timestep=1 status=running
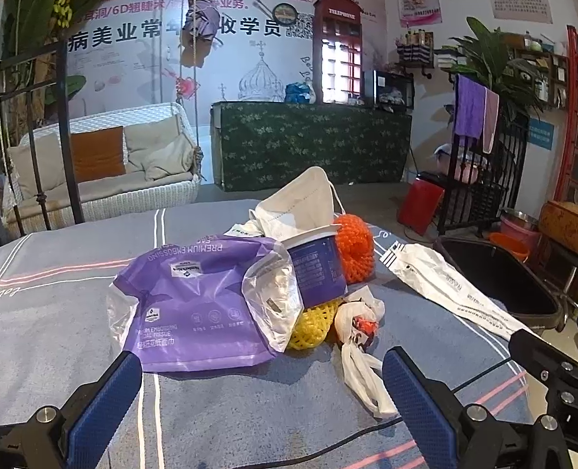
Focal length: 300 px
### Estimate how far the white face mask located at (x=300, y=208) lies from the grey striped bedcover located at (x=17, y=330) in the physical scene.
Around 373 millimetres, point to point.

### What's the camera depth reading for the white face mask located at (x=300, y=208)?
Approximately 381 millimetres.

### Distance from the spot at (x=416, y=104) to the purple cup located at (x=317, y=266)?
approx 3125 millimetres

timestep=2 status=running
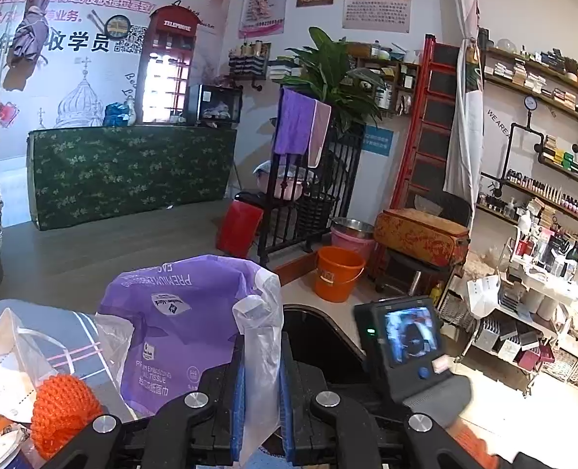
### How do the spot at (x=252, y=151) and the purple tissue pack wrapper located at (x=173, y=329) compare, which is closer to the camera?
The nearer one is the purple tissue pack wrapper located at (x=173, y=329).

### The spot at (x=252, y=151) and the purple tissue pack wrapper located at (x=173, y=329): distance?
roughly 2836 millimetres

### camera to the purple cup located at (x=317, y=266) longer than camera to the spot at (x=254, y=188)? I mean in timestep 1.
no

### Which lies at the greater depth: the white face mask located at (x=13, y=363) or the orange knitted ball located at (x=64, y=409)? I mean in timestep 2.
That would be the white face mask.

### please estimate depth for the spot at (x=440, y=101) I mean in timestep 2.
1667 millimetres or so.

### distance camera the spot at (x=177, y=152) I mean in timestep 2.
I'd estimate 2391 millimetres.

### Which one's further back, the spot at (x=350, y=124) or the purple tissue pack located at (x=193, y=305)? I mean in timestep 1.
The spot at (x=350, y=124) is more distant.

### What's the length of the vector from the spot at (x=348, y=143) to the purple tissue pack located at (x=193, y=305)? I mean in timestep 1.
Looks like 2618 millimetres.

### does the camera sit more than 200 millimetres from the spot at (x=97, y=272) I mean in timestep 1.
yes

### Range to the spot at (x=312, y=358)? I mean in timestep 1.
The depth is 214 millimetres.

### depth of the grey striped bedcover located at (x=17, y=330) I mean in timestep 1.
Estimated at 210 millimetres.

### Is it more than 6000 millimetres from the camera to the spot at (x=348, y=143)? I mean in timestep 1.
no

